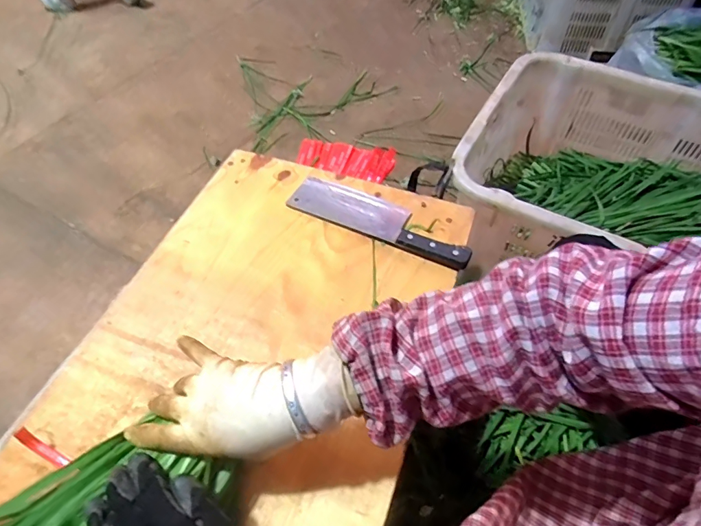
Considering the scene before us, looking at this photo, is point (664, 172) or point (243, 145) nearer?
point (664, 172)

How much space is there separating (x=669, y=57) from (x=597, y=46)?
25.2cm

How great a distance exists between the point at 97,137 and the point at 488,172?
1148mm

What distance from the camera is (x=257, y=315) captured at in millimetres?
557

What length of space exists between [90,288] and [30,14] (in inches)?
56.94

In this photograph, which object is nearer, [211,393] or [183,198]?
[211,393]

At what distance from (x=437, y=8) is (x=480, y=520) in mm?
1669

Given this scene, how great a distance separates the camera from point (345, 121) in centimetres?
133.2

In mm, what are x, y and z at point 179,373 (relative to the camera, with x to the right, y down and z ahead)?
(-194, 127, 517)

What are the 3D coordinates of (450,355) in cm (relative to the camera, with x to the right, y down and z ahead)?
(7.5, 6.9, 33.2)

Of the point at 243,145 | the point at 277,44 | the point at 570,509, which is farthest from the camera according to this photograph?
the point at 277,44

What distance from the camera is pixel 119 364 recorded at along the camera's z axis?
52.9cm

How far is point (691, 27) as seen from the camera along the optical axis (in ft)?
3.596

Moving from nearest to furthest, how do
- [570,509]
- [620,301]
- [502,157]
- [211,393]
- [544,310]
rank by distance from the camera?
[620,301], [544,310], [211,393], [570,509], [502,157]

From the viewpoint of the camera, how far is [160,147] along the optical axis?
4.369ft

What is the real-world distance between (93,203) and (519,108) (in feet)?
3.592

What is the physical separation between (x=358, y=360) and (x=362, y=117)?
1.125m

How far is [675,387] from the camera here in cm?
25.8

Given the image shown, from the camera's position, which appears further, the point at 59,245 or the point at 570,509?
the point at 59,245

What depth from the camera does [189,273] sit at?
23.43 inches

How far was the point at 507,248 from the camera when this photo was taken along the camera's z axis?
32.12 inches

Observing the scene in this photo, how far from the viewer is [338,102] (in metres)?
1.437

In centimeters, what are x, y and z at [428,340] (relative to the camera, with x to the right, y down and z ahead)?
(6.2, 6.1, 34.8)
